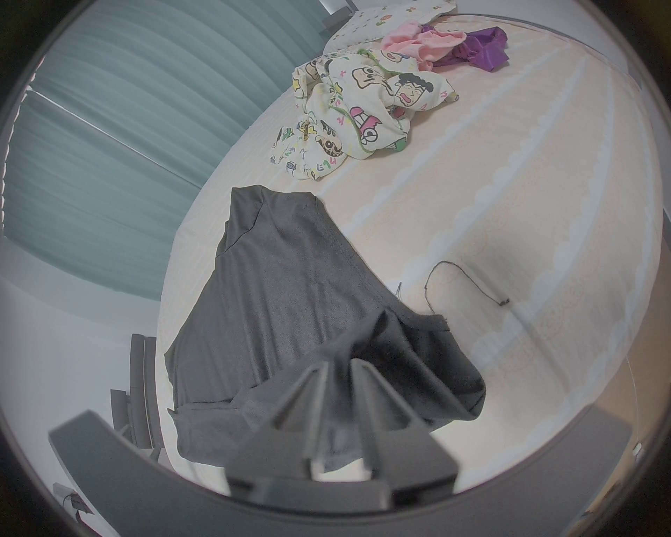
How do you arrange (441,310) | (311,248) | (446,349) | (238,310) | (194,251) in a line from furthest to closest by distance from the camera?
(194,251) > (238,310) > (311,248) > (441,310) > (446,349)

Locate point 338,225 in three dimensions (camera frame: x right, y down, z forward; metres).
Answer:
(0.003, -0.046, 0.190)

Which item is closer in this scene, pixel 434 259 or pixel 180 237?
pixel 434 259

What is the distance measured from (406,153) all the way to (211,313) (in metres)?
0.376

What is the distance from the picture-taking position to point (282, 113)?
0.510 metres

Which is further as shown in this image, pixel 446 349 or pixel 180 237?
pixel 180 237

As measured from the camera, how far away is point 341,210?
19.4 cm

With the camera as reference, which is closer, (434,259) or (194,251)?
(434,259)

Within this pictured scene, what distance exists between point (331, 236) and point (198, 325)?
0.328 meters

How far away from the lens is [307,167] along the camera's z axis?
0.765 ft

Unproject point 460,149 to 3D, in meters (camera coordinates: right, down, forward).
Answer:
(0.125, -0.119, 0.137)

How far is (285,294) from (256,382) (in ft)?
0.345

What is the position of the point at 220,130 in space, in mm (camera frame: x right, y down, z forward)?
(-836, -1003, 976)

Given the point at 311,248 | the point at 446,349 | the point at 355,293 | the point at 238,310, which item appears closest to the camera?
the point at 446,349

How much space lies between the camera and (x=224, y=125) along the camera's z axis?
3.173 ft

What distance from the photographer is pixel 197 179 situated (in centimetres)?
112.7

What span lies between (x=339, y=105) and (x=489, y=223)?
192 mm

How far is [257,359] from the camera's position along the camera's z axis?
183mm

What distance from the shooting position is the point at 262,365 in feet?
0.581

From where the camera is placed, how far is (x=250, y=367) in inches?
7.39

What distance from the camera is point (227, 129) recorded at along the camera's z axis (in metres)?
0.995

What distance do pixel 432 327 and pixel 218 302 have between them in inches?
12.16

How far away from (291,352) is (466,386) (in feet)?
0.473
